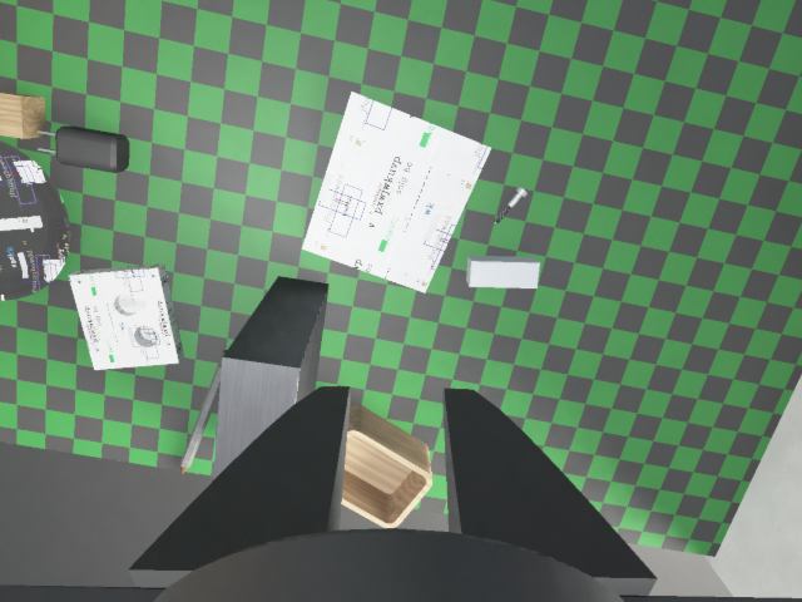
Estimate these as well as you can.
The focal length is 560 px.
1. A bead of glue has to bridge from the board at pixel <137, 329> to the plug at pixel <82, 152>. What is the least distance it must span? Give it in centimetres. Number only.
7.7
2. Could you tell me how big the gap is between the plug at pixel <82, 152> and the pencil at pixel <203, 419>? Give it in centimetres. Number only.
16.6
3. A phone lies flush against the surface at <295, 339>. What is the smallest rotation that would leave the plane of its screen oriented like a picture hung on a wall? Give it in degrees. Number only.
0
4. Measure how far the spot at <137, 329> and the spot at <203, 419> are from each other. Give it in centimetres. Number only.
9.9
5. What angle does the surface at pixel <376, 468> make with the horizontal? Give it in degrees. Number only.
0
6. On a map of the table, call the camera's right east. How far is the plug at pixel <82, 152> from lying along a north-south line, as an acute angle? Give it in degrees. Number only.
76
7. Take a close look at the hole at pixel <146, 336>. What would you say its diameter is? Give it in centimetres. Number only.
2.0
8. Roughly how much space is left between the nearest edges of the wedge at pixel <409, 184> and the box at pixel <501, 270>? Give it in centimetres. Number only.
2.2
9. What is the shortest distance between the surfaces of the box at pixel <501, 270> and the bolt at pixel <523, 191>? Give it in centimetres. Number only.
2.7
